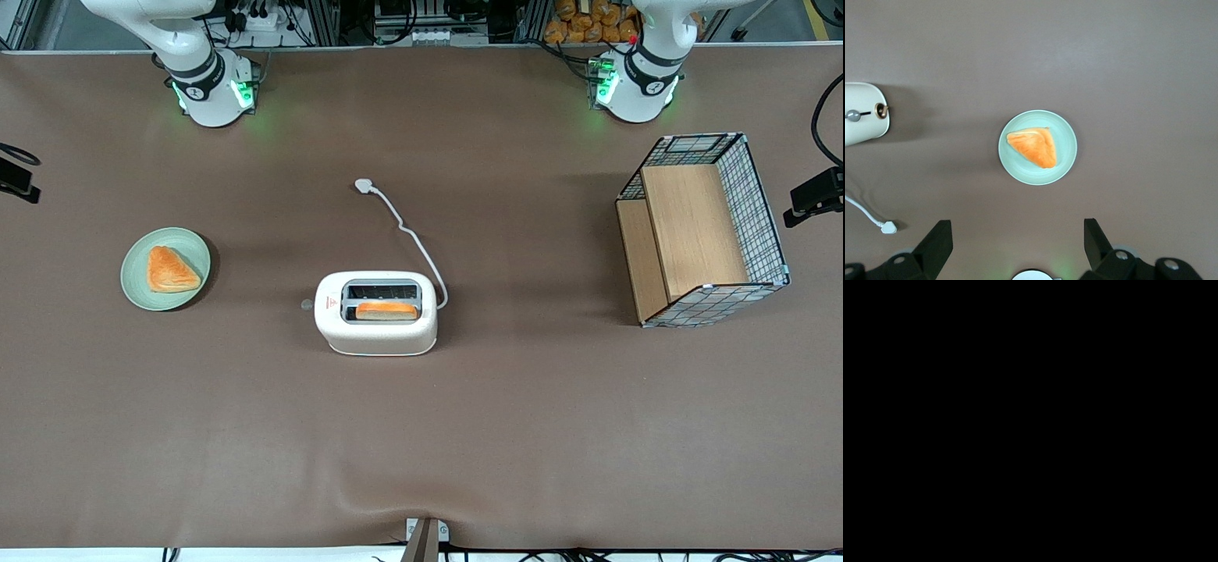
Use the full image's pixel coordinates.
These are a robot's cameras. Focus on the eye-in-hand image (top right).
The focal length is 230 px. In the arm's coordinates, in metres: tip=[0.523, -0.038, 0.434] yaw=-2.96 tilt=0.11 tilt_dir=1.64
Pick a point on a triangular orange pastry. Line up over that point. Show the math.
Triangular orange pastry: pixel (1033, 147)
Going straight down, the gripper lands at: (1033, 122)
Error right in the picture ≈ 0.000 m
Error up in the picture ≈ -0.056 m
Picture right, in the arm's axes = (cos(yaw), sin(yaw)) = (cos(-2.96), sin(-2.96)) = (-0.984, -0.181)
Picture up, in the arm's axes = (-sin(yaw), cos(yaw)) = (0.181, -0.984)
Move = error right × picture right + error up × picture up = 0.000 × (-0.984, -0.181) + (-0.056) × (0.181, -0.984) = (-0.010, 0.055) m
New position = tip + move = (0.523, -0.038) + (-0.010, 0.055) = (0.513, 0.017) m
Distance to move = √((-0.010)² + 0.055²) = 0.056 m
Lined up to begin with (within 0.02 m)? 0.056 ≥ 0.02, so no
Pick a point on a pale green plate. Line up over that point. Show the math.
Pale green plate: pixel (1066, 152)
Going straight down, the gripper lands at: (1033, 122)
Error right in the picture ≈ 0.088 m
Error up in the picture ≈ -0.082 m
Picture right, in the arm's axes = (cos(yaw), sin(yaw)) = (cos(-2.96), sin(-2.96)) = (-0.984, -0.181)
Picture up, in the arm's axes = (-sin(yaw), cos(yaw)) = (0.181, -0.984)
Move = error right × picture right + error up × picture up = 0.088 × (-0.984, -0.181) + (-0.082) × (0.181, -0.984) = (-0.101, 0.065) m
New position = tip + move = (0.523, -0.038) + (-0.101, 0.065) = (0.422, 0.027) m
Distance to move = √((-0.101)² + 0.065²) = 0.120 m
Lined up to begin with (within 0.02 m)? 0.120 ≥ 0.02, so no
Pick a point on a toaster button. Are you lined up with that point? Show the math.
Toaster button: pixel (853, 115)
Going straight down, the gripper lands at: (1033, 122)
Error right in the picture ≈ -0.343 m
Error up in the picture ≈ 0.041 m
Picture right, in the arm's axes = (cos(yaw), sin(yaw)) = (cos(-2.96), sin(-2.96)) = (-0.984, -0.181)
Picture up, in the arm's axes = (-sin(yaw), cos(yaw)) = (0.181, -0.984)
Move = error right × picture right + error up × picture up = -0.343 × (-0.984, -0.181) + 0.041 × (0.181, -0.984) = (0.345, 0.022) m
New position = tip + move = (0.523, -0.038) + (0.345, 0.022) = (0.868, -0.016) m
Distance to move = √(0.345² + 0.022²) = 0.346 m
Lined up (within 0.02 m)? 0.346 ≥ 0.02, so no
